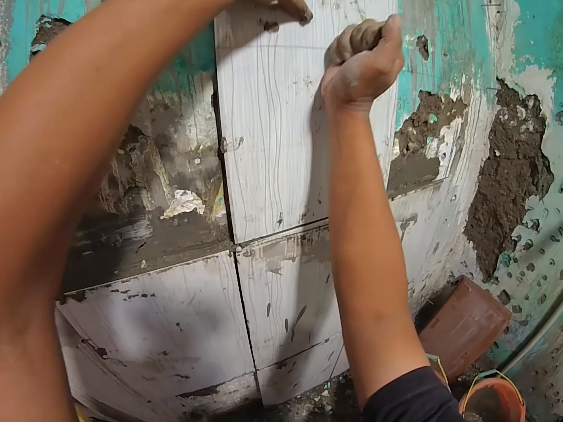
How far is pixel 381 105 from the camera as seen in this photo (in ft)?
1.021

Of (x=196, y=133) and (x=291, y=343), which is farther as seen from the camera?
(x=291, y=343)

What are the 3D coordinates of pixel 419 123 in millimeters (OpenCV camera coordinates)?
(249, -156, 400)

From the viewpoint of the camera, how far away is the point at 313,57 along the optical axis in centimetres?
24.0

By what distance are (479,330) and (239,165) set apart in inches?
36.38

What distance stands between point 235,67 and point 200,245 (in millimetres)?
203

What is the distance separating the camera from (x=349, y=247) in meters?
0.261

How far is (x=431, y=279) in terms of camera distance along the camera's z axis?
0.836 meters

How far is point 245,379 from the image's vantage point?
0.537 m

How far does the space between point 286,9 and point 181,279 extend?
32.0cm

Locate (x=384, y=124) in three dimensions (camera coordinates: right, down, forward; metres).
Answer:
(0.143, -0.120, 0.327)

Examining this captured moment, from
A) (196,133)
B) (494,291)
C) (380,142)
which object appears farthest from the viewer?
(494,291)

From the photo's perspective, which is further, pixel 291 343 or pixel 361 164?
pixel 291 343

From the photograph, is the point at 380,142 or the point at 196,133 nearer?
the point at 196,133

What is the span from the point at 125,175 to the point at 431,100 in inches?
19.26

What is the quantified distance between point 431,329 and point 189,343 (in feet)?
2.862

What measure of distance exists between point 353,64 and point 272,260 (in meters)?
0.258

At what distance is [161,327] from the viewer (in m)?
0.310

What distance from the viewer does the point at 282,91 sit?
244mm

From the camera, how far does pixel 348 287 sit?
10.63 inches

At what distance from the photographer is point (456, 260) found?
0.775 metres

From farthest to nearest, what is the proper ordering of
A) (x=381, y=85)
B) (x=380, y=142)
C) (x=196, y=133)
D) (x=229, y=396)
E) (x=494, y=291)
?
(x=494, y=291) → (x=229, y=396) → (x=380, y=142) → (x=196, y=133) → (x=381, y=85)

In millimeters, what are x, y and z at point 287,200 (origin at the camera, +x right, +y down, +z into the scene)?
(7, -12, 310)
